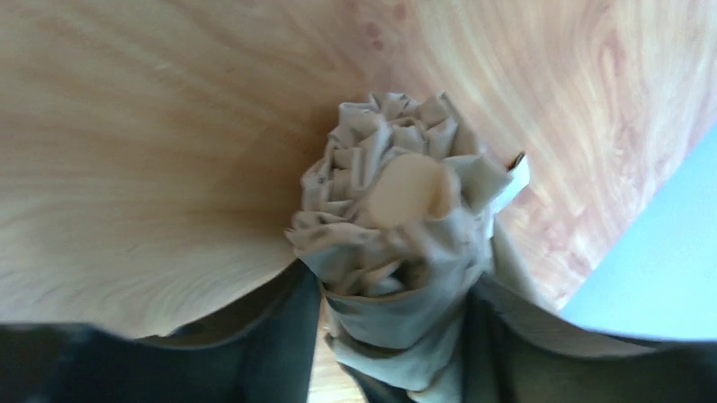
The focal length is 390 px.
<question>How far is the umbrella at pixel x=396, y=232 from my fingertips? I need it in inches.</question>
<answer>The Euclidean distance from the gripper fingertips to the umbrella at pixel x=396, y=232 is 2.1 in.</answer>
